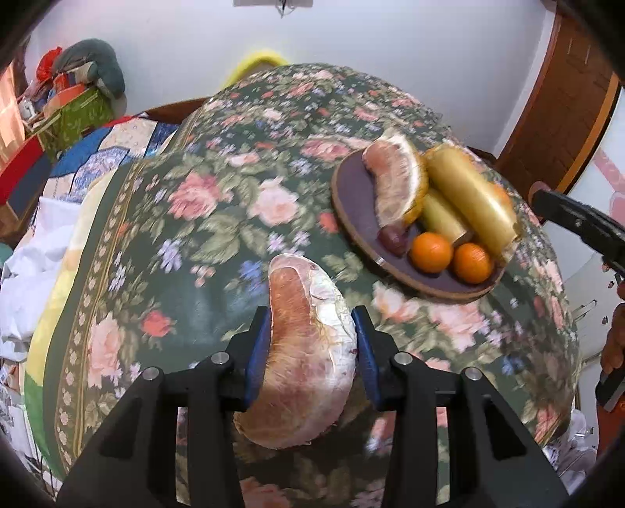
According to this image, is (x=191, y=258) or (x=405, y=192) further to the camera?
(x=405, y=192)

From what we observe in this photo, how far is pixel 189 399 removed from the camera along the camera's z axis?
53 mm

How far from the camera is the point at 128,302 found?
0.125m

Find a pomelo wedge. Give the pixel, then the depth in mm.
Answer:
(395, 184), 192 mm

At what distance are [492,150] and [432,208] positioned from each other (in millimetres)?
2451

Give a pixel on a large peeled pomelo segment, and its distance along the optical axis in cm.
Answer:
[305, 360], 9.6 cm

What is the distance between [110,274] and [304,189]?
0.630 ft

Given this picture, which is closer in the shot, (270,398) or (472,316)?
(270,398)

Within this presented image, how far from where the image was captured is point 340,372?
8.9 centimetres

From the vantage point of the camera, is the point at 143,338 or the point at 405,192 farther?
the point at 405,192

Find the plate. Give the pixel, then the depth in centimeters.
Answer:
(352,195), 20.4 centimeters

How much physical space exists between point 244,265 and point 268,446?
0.373 ft

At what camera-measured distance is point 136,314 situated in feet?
0.396

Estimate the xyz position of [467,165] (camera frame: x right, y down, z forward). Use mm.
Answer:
(126, -71, 158)

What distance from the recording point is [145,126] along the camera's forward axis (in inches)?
23.34

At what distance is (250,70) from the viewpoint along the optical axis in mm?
1024

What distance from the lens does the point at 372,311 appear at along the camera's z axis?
6.10 inches

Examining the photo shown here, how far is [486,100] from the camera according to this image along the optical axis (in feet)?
4.147

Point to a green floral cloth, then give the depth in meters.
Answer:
[219, 219], 0.173 meters

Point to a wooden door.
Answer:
(563, 117)

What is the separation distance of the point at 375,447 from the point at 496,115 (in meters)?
2.397

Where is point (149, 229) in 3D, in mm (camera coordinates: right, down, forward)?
(-133, -19, 163)
